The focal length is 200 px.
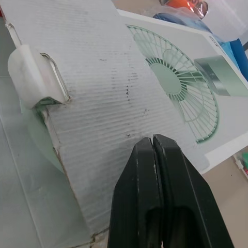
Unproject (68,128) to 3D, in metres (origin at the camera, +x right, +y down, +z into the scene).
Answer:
(-0.025, 0.002, 0.092)

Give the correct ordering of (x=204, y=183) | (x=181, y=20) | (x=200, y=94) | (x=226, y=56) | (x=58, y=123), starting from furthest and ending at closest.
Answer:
(x=181, y=20) > (x=226, y=56) > (x=200, y=94) > (x=58, y=123) > (x=204, y=183)

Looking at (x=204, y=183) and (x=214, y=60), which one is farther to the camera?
(x=214, y=60)

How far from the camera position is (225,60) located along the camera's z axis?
225mm

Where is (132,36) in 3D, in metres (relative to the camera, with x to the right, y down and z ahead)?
(0.007, -0.070, 0.162)

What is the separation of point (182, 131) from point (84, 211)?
3.06 inches

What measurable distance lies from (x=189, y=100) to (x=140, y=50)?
0.178 feet

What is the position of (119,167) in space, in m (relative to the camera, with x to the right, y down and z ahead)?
(-0.002, 0.020, 0.094)

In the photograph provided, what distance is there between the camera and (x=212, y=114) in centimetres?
15.2

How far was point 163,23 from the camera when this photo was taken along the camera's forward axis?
0.21m

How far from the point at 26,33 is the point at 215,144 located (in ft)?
0.43

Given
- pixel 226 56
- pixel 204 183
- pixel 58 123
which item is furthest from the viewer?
pixel 226 56

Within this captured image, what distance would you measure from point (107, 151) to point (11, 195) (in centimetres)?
8.2

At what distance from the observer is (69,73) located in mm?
108

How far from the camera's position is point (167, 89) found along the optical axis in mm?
143

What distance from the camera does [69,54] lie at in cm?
11.6

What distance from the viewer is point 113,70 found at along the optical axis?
127 mm

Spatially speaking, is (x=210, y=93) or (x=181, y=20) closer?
(x=210, y=93)

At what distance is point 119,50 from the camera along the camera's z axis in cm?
14.0

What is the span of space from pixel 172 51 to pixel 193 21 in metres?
0.25

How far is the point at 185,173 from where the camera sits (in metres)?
0.07

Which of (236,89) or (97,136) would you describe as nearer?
(97,136)

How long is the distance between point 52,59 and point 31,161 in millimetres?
81
